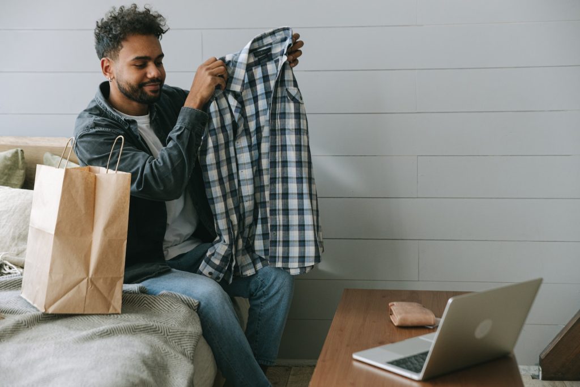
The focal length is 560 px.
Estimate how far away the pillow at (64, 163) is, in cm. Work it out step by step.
Opposite edges: (43, 157), (79, 166)
Real size ~ 14.1 cm
Apparent size = sqrt((79 - 43)**2 + (166 - 157)**2) = 37 px
Depth = focal length * real size / apparent size = 560 * 14.1 / 37 = 213.4 cm
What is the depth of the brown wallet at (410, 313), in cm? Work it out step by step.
Opposite edges: (389, 317), (437, 318)
Real size ~ 11.7 cm
Apparent size = sqrt((437 - 389)**2 + (318 - 317)**2) = 48 px
Depth = focal length * real size / apparent size = 560 * 11.7 / 48 = 136.5 cm
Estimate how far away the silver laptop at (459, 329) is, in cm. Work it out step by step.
Opposite edges: (352, 357), (535, 300)
Real size ~ 36.8 cm
Apparent size = sqrt((535 - 352)**2 + (357 - 300)**2) = 192 px
Depth = focal length * real size / apparent size = 560 * 36.8 / 192 = 107.3 cm
